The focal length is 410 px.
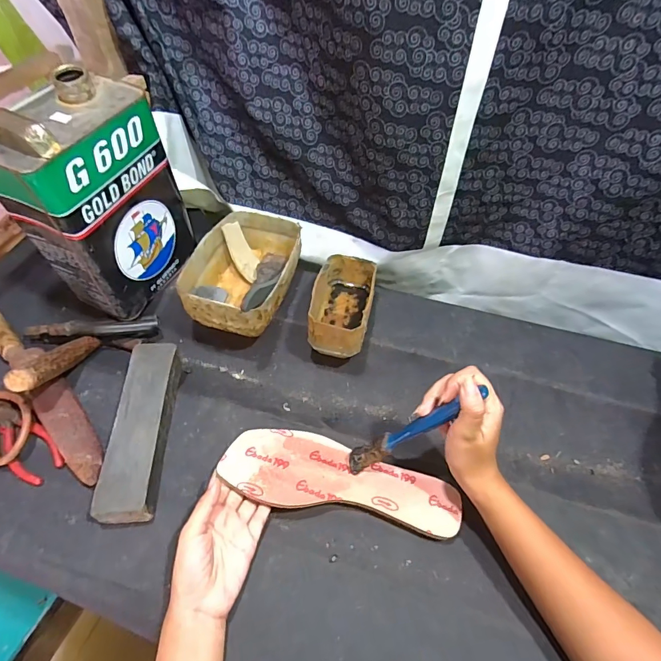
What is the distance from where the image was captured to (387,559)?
0.396 metres

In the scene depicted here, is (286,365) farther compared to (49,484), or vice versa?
(286,365)

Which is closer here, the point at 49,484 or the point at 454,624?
the point at 454,624

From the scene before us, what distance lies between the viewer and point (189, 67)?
0.657 meters

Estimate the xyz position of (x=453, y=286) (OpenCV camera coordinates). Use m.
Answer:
(0.242, -0.087, 0.804)

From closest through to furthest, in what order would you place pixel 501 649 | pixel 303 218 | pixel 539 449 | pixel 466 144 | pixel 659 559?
1. pixel 501 649
2. pixel 659 559
3. pixel 539 449
4. pixel 466 144
5. pixel 303 218

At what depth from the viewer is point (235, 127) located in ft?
2.293

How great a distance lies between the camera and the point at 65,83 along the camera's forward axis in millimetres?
424

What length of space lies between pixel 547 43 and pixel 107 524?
71.1 centimetres

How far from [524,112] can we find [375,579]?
595 millimetres

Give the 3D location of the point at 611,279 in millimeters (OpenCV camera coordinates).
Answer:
(484, -87, 703)

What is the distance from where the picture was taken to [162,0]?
60.6 centimetres

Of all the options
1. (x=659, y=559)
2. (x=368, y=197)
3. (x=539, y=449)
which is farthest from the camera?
(x=368, y=197)

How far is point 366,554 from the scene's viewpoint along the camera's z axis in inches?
15.67

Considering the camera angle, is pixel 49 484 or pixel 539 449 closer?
pixel 49 484

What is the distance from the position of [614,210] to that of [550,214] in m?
0.085

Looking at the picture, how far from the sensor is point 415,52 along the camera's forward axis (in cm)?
49.4

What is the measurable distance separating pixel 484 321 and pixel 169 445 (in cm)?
43.0

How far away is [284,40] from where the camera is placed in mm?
585

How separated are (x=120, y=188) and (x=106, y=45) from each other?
0.323 meters

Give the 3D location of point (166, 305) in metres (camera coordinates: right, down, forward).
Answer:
(-0.235, -0.036, 0.585)

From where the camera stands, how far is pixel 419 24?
18.60 inches

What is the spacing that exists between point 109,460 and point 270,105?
0.547 m
